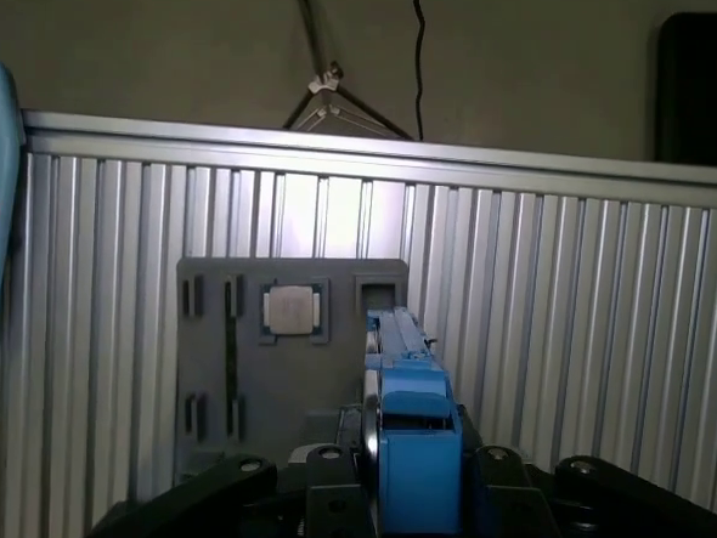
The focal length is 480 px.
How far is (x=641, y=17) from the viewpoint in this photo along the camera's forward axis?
48.83 inches

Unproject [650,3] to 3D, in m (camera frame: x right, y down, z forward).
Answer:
(0.763, -0.694, 1.242)

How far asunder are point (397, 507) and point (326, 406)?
12.79 inches

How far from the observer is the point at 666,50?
118.0 centimetres

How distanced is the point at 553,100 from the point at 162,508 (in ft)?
4.43

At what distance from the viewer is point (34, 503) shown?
1.459ft

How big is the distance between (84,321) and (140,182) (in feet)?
0.45

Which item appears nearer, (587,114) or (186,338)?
(186,338)

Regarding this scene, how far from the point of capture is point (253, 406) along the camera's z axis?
434mm

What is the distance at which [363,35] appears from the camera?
1.21m

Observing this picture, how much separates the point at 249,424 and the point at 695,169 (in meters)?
0.48

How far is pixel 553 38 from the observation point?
4.043 ft

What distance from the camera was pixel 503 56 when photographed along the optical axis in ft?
4.02

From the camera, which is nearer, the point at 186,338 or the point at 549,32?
the point at 186,338

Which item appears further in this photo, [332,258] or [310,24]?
[310,24]

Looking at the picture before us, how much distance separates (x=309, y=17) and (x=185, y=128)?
90.4 centimetres

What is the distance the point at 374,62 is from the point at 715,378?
1028mm

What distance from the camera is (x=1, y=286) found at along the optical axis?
0.41m

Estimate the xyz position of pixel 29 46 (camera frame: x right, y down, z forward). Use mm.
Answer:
(-814, -551, 1204)

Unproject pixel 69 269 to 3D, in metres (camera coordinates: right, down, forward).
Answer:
(-0.261, 0.000, 0.435)

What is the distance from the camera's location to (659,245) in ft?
1.46
